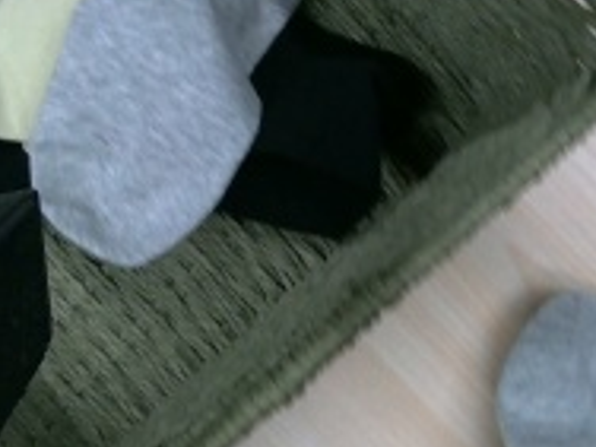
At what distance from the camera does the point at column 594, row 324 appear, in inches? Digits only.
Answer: 10.8
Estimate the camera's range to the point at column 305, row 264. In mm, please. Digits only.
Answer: 278
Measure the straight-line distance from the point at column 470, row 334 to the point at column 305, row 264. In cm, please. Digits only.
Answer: 7.4
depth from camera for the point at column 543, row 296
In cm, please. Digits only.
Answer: 28.5
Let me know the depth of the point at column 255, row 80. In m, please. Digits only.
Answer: 0.242
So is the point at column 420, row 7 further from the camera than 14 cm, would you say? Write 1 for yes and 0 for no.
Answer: 1
